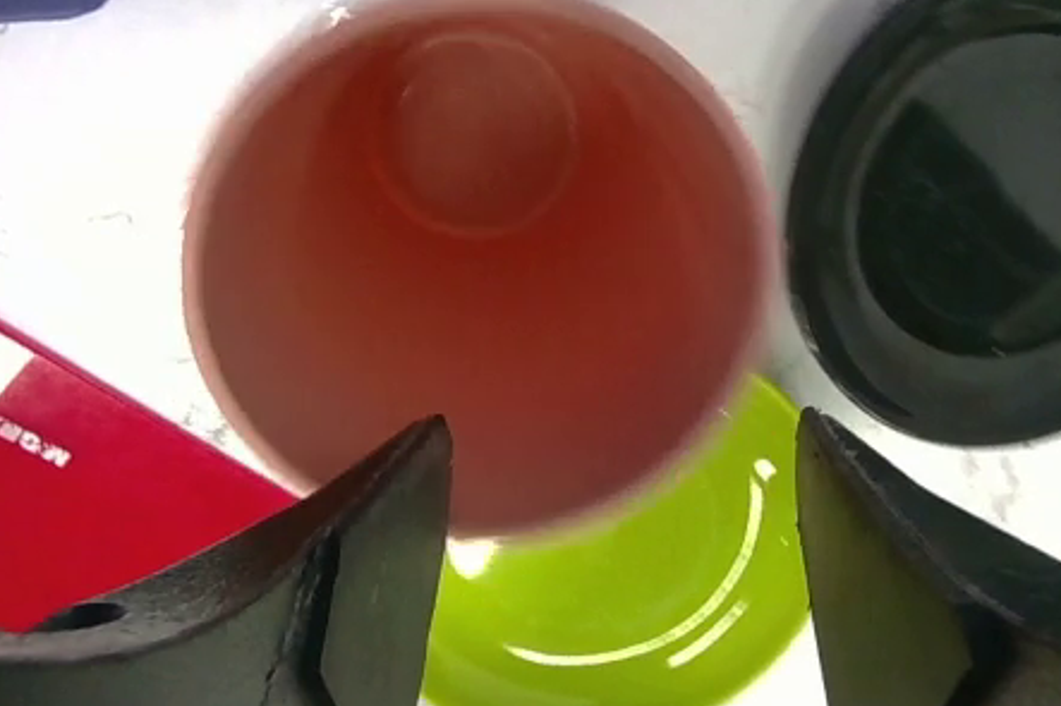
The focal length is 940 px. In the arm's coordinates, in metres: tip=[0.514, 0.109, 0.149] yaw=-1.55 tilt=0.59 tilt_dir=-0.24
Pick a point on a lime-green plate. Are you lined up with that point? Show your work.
Lime-green plate: at (604, 633)
Spot straight below the gripper: (588, 350)
Gap right in the picture ~ 0.014 m
Gap up in the picture ~ -0.134 m
Picture right, in the arm's axes = (cos(yaw), sin(yaw)) = (cos(-1.55), sin(-1.55)) = (0.021, -1.000)
Picture up, in the arm's axes = (-sin(yaw), cos(yaw)) = (1.000, 0.021)
Move = gap right * picture right + gap up * picture up = 0.014 * (0.021, -1.000) + (-0.134) * (1.000, 0.021) = (-0.134, -0.017) m
New position = tip + move = (0.514, 0.109) + (-0.134, -0.017) = (0.380, 0.092) m
Distance to move = sqrt((-0.134)**2 + (-0.017)**2) = 0.135 m
Lined up (within 0.02 m)? 0.135 >= 0.02, so no
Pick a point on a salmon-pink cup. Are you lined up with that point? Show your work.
Salmon-pink cup: at (477, 209)
Spot straight below the gripper: (588, 350)
Gap right in the picture ~ -0.020 m
Gap up in the picture ~ 0.013 m
Picture right, in the arm's axes = (cos(yaw), sin(yaw)) = (cos(-1.55), sin(-1.55)) = (0.021, -1.000)
Picture up, in the arm's axes = (-sin(yaw), cos(yaw)) = (1.000, 0.021)
Move = gap right * picture right + gap up * picture up = -0.020 * (0.021, -1.000) + 0.013 * (1.000, 0.021) = (0.013, 0.020) m
New position = tip + move = (0.514, 0.109) + (0.013, 0.020) = (0.527, 0.129) m
Distance to move = sqrt(0.013**2 + 0.020**2) = 0.024 m
Lined up (within 0.02 m)? 0.024 >= 0.02, so no
